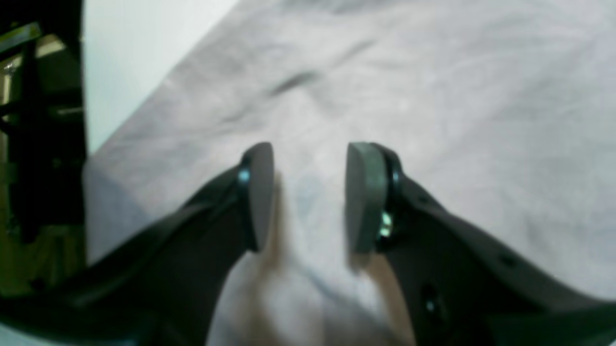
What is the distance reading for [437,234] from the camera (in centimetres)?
7.2

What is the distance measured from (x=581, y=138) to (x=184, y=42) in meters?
0.228

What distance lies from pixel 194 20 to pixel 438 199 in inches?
7.36

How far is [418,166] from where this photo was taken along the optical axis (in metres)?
0.137

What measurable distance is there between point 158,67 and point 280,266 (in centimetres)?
15.7

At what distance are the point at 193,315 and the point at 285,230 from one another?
8.4 cm

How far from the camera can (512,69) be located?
12.7cm

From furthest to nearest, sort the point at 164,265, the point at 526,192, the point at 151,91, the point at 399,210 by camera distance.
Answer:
the point at 151,91 → the point at 526,192 → the point at 399,210 → the point at 164,265

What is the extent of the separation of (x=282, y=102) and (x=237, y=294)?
12.2 centimetres

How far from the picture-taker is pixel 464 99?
0.132 meters

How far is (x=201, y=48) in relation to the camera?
17.0 centimetres

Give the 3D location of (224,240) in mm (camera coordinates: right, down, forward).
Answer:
(-29, 21, 86)

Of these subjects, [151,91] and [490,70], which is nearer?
[490,70]

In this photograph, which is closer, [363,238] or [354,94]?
[363,238]

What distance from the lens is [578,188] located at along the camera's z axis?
0.387ft

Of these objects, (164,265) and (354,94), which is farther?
(354,94)

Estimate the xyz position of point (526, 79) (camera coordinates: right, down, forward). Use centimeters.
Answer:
(10.3, -4.7, 12.5)

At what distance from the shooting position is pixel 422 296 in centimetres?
7.9

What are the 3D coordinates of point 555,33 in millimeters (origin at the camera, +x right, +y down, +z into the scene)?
(115, -68, 122)

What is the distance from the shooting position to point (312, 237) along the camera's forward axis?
0.150 metres

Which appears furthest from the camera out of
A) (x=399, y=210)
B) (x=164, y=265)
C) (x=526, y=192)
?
(x=526, y=192)

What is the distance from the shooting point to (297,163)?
15.2 centimetres

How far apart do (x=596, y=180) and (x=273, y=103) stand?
16.4cm
